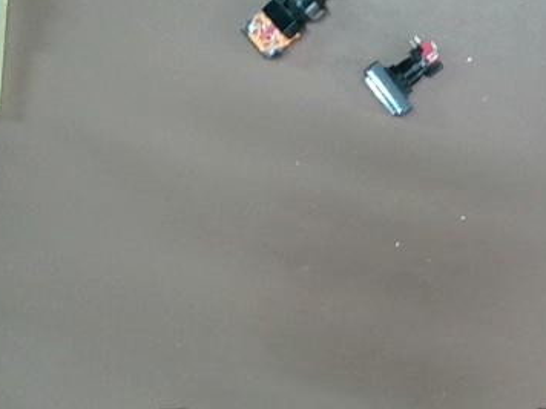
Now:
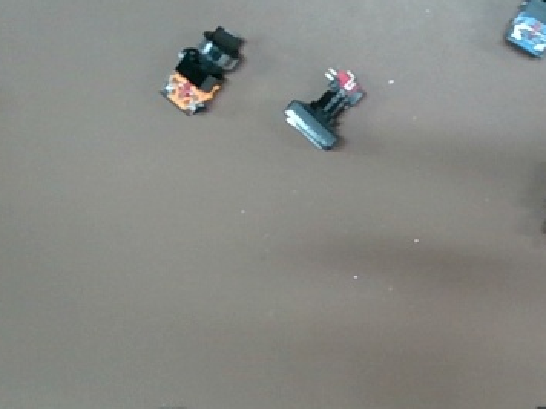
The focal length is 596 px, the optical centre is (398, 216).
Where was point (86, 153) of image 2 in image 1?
[146, 80]
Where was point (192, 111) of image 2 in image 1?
[270, 54]
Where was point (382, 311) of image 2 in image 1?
[417, 282]
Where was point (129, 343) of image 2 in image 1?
[155, 279]
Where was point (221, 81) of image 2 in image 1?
[302, 30]
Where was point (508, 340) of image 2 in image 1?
[531, 326]
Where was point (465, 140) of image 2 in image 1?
[529, 128]
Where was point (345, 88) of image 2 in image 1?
[428, 58]
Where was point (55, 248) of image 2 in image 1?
[95, 172]
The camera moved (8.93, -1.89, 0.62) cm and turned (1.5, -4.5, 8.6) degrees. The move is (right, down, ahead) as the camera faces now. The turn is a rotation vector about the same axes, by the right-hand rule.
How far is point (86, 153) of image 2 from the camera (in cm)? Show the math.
In image 1: (146, 80)
Lens distortion: small
Corrected for the turn = (146, 80) rotated by (-1.5, 4.5, -8.6) degrees = (185, 134)
Parallax in x = 185 − 86 = 99 px
Pixels from centre = 185 − 398 = -213 px
Depth = (focal length × move right − pixels from centre × move ahead) ÷ parallax = (596 × 8.93 − (-213) × 0.62) ÷ 99 = (5322.28 − (-132.06)) ÷ 99 = 5454.34 ÷ 99 = 55.1 cm
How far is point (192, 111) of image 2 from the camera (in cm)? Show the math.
In image 1: (270, 54)
Lens distortion: small
Corrected for the turn = (270, 54) rotated by (-1.5, 4.5, -8.6) degrees = (298, 90)
Parallax in x = 298 − 192 = 106 px
Pixels from centre = 298 − 398 = -100 px
Depth = (focal length × move right − pixels from centre × move ahead) ÷ parallax = (596 × 8.93 − (-100) × 0.62) ÷ 106 = (5322.28 − (-62)) ÷ 106 = 5384.28 ÷ 106 = 50.8 cm
